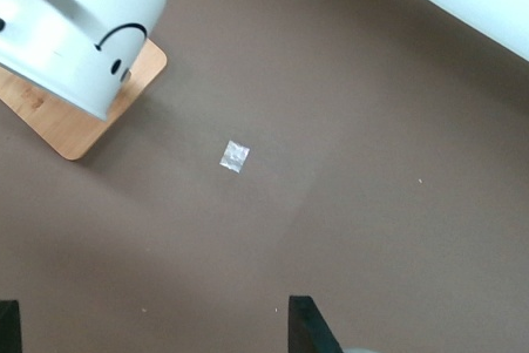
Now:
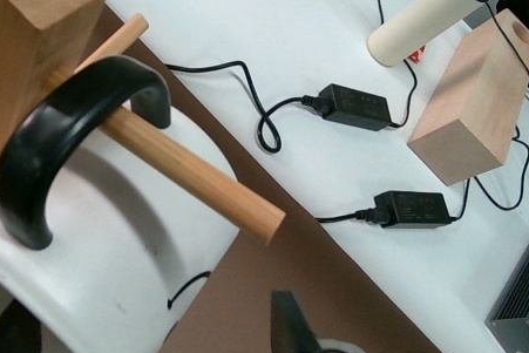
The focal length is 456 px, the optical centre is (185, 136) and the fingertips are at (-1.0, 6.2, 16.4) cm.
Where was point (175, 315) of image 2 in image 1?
[110, 54]
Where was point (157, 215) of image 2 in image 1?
out of view
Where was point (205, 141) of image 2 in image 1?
out of view
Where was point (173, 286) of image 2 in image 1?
[96, 36]
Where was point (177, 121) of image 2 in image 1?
out of view
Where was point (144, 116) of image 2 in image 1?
out of view
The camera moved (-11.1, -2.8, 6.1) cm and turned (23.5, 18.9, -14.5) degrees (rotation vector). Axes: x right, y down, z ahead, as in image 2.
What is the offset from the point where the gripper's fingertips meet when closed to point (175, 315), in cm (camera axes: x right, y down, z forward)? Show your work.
Same point in image 1: (110, 54)
Lens distortion: small
Without the rotation = (110, 54) rotated by (-23.5, -18.9, 14.5) degrees = (-59, 205)
Shift in x = -59 - 175 = -234 px
Pixels from centre = -59 - 185 = -244 px
Depth = (focal length * move right - pixels from centre * move ahead) / shift = (456 * (-11.1) - (-244) * 6.1) / (-234) = (-5061.6 - (-1488.4)) / (-234) = -3573.2 / (-234) = 15.3 cm
Right of the camera = (x - centre x) * depth / focal length = (175 - 185) * 15.3 / 456 = -0.3 cm
Down from the camera = (y - centre y) * depth / focal length = (315 - 136) * 15.3 / 456 = 6.0 cm
From the fingertips = (right, down, depth) - fingertips = (-0.3, 6.0, 15.3) - (-1.0, 6.2, 16.4) = (0.7, -0.2, -1.1) cm
Between the fingers? yes
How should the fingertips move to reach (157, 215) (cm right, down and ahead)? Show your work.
Same point in image 1: out of view, so can't triangulate
Depth ~ 14.5 cm
Right of the camera = (x - centre x) * depth / focal length = (157 - 185) * 14.5 / 456 = -0.9 cm
Down from the camera = (y - centre y) * depth / focal length = (215 - 136) * 14.5 / 456 = 2.5 cm
From the fingertips = (right, down, depth) - fingertips = (-0.9, 2.5, 14.5) - (-1.0, 6.2, 16.4) = (0.1, -3.7, -1.9) cm
Between the fingers? no
